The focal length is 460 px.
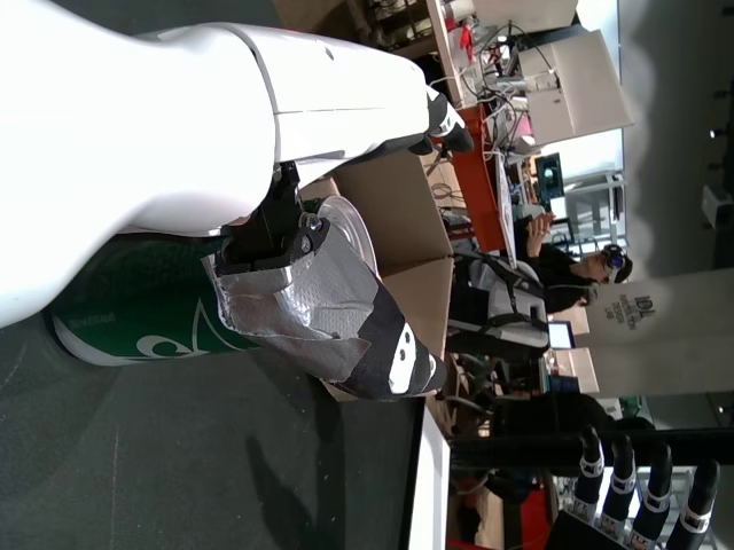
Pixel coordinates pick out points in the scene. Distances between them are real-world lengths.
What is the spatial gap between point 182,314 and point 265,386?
154 mm

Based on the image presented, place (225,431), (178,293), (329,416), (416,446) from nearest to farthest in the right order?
1. (178,293)
2. (225,431)
3. (329,416)
4. (416,446)

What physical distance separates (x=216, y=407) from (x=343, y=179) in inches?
10.87

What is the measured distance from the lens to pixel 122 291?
177mm

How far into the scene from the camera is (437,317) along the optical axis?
18.23 inches

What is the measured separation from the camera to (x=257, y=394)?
30.1 centimetres

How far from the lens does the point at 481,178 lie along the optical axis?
1312 millimetres

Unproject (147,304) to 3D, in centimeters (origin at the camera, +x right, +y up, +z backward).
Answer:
(-8.7, -1.1, -17.3)

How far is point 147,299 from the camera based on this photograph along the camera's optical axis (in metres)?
0.173

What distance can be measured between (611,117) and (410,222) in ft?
4.804

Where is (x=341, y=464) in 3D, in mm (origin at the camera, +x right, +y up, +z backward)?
(-31, -163, -391)

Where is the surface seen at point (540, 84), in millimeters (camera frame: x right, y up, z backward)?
(625, 729, -1736)

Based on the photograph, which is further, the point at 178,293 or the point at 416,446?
the point at 416,446

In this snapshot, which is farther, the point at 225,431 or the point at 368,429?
the point at 368,429

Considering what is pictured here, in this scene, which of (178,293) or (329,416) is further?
(329,416)

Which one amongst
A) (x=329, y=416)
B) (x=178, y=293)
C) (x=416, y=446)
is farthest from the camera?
(x=416, y=446)

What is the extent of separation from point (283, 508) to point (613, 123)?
172.2 centimetres

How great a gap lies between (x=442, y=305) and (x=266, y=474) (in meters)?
0.247

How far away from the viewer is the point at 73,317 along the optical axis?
182 mm

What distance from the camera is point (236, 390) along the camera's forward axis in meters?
0.282

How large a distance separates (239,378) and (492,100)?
5.025 ft

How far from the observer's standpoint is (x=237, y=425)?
0.913ft

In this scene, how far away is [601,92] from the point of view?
1654 millimetres
